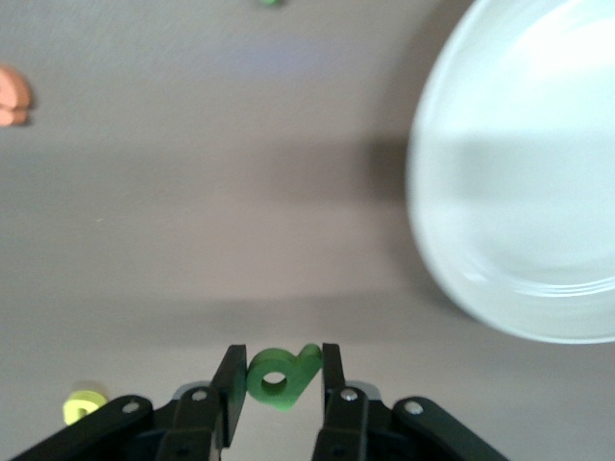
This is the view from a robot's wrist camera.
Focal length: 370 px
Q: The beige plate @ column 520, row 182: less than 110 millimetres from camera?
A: no
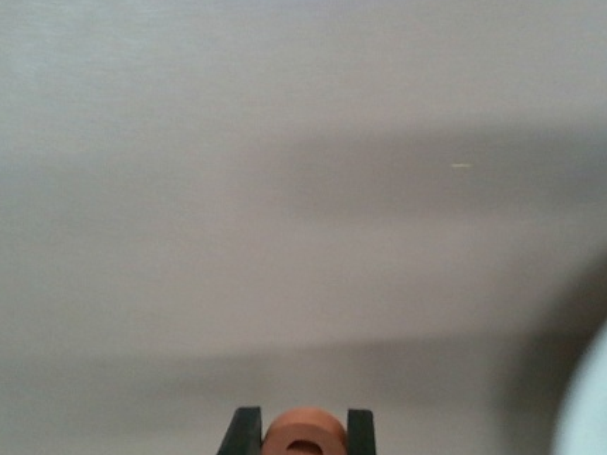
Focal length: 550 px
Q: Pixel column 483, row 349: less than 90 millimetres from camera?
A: no
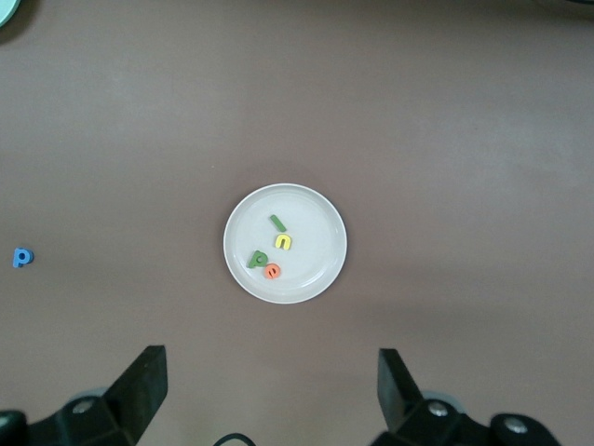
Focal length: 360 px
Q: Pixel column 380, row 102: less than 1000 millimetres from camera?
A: yes
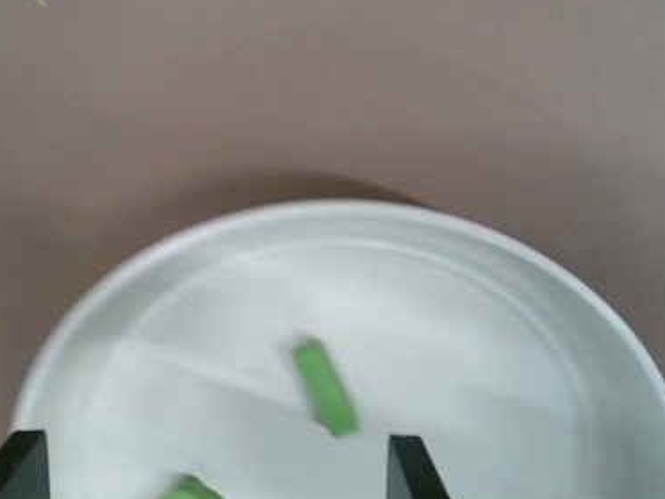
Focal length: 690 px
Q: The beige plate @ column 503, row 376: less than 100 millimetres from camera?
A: no
